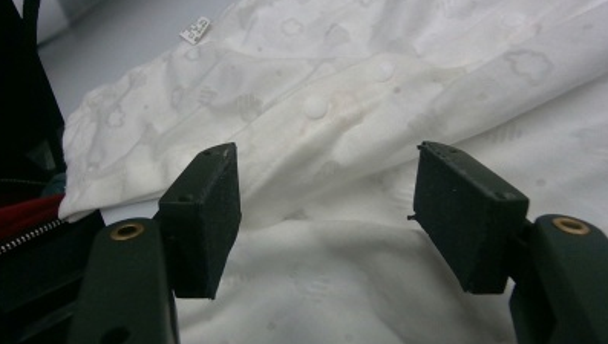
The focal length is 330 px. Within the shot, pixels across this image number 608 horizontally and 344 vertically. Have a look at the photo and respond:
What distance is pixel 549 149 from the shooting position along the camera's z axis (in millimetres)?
122

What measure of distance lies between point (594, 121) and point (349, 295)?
0.363ft

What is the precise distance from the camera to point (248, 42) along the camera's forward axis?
206 millimetres

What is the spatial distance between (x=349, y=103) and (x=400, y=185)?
1.57 inches

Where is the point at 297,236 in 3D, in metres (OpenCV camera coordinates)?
(-0.003, 0.028, 0.142)

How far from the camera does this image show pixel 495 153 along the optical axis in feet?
0.423

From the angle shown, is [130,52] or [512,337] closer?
[512,337]

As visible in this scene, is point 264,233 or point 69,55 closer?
point 264,233

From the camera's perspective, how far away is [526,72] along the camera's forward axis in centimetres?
12.0

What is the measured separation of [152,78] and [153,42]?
48mm

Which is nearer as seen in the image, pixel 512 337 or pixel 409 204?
pixel 512 337

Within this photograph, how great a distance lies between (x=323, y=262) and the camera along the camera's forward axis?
13.4 cm

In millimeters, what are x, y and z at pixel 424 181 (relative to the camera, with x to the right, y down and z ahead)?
(36, 3, 99)

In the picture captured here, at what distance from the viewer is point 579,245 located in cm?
6.5

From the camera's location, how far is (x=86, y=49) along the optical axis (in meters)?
0.280

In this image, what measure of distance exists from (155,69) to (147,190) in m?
0.093

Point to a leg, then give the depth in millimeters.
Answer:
(348, 295), 126 millimeters

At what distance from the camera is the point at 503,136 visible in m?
0.130
